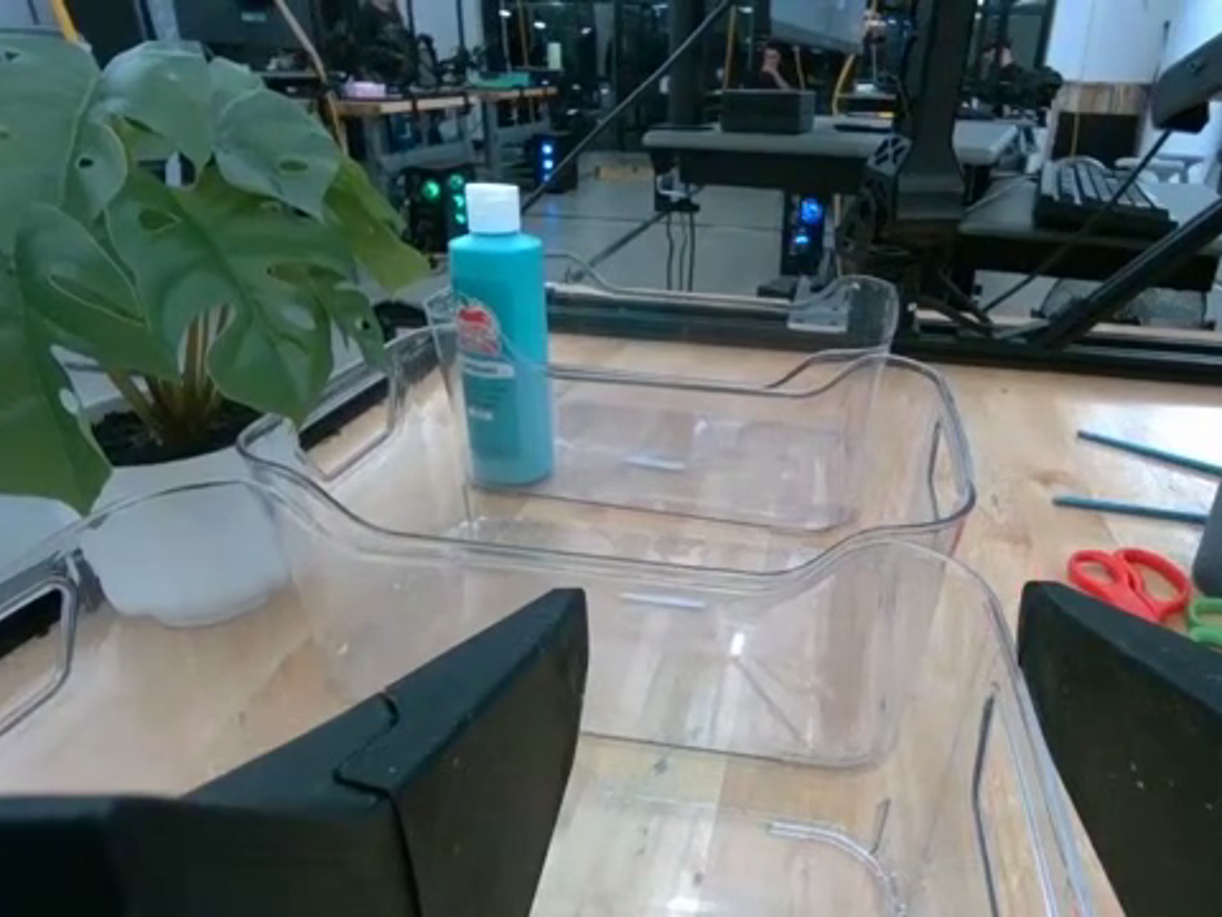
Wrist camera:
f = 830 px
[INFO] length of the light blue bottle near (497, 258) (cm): 16.5
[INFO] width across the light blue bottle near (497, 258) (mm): 46
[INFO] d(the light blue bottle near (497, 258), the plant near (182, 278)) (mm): 182
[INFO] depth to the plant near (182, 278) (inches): 10.0
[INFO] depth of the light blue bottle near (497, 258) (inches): 16.6
